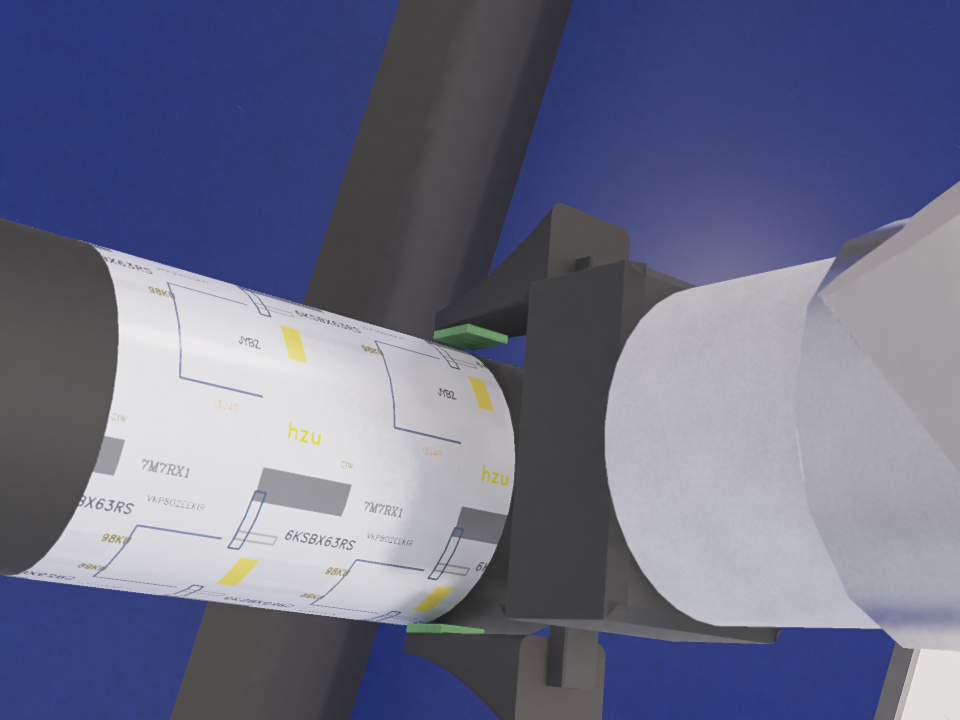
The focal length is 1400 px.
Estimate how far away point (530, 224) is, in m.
1.511
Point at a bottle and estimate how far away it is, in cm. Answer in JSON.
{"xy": [245, 446], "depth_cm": 30.4}
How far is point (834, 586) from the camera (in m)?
0.253
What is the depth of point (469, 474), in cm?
34.4
